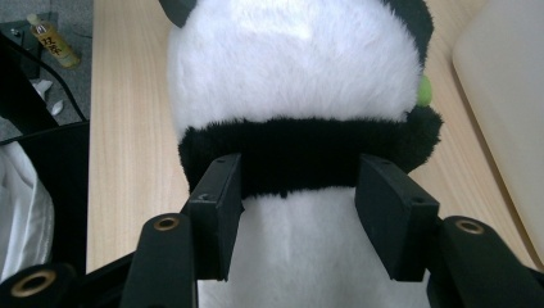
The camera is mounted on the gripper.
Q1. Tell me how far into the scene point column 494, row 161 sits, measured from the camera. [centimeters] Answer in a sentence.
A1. Point column 494, row 161 lies at roughly 24.5 cm from the camera.

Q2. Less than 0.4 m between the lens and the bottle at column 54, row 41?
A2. no

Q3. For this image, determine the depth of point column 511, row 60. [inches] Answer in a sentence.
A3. Point column 511, row 60 is at a depth of 8.4 in.

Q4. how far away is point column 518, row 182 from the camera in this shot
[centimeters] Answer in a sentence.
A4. Along the camera's viewing axis, point column 518, row 182 is 21.4 cm out.

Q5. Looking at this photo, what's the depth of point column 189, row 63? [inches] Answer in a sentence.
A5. Point column 189, row 63 is at a depth of 4.7 in.

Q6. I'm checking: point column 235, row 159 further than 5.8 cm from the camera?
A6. yes

